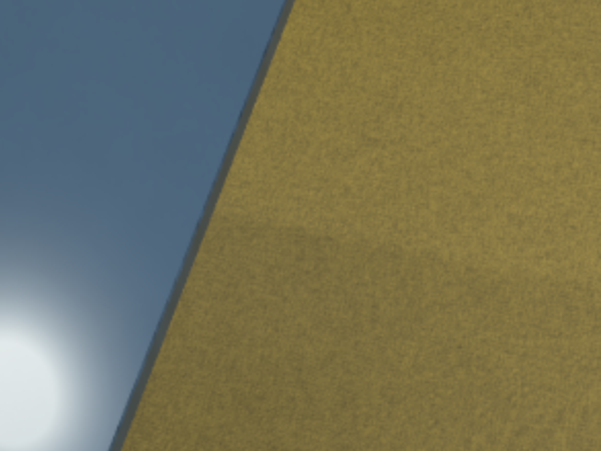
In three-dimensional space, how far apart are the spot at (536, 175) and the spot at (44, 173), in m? roughly 1.08 m
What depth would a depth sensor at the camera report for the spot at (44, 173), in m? Roughly 1.63 m.
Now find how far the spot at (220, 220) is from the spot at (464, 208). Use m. It comes to 0.34 m.
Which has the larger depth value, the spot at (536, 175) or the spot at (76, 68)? It's the spot at (536, 175).
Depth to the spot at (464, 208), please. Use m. Looks like 2.52 m.
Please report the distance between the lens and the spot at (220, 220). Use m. Maybe 2.53 m.
